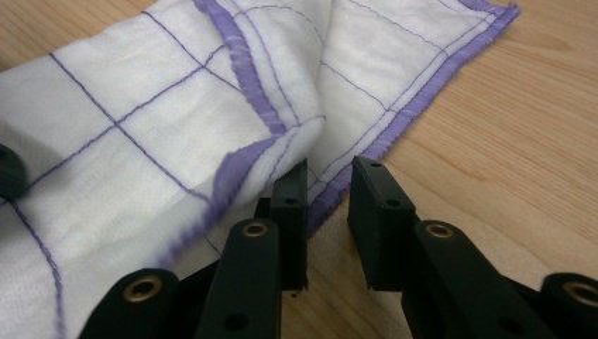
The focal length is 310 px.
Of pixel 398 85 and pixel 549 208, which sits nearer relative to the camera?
pixel 549 208

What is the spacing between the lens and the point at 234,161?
0.333 feet

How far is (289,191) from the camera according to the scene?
80 mm

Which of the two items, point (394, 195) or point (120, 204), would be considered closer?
point (394, 195)

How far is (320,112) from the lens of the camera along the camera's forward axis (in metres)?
0.12

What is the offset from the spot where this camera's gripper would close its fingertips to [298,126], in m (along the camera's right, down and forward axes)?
(-0.009, -0.022, 0.000)

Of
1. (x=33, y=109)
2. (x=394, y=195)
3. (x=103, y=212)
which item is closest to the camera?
(x=394, y=195)

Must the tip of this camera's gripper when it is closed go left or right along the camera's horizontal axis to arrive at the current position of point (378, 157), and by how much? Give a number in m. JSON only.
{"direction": "right", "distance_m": 0.021}

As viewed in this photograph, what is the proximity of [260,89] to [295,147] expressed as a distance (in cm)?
3.8

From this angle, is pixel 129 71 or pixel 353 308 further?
pixel 129 71

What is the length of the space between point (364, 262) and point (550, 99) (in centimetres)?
12.1

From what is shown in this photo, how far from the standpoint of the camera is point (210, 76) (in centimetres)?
13.1

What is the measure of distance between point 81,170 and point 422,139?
127mm

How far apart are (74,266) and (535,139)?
171mm

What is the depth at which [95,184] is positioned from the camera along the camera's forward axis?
100 millimetres

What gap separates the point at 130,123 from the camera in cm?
11.6

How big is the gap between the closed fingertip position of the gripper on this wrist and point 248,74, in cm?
5.9

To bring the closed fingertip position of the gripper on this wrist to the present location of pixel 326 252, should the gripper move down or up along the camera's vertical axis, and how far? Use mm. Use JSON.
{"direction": "down", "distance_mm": 22}

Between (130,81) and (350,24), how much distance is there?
11.0 centimetres

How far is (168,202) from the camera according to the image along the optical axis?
0.10m

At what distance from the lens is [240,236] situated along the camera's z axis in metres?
0.07

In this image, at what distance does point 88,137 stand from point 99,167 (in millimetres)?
32

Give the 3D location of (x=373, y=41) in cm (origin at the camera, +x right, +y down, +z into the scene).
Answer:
(3.7, -6.4, 15.4)

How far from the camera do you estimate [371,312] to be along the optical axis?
9.6cm

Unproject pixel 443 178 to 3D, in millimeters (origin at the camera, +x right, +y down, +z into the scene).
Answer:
(56, 4, 117)

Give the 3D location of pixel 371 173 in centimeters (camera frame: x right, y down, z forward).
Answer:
(2.0, 0.1, 8.5)

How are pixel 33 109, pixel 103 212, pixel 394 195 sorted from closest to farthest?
pixel 394 195, pixel 103 212, pixel 33 109
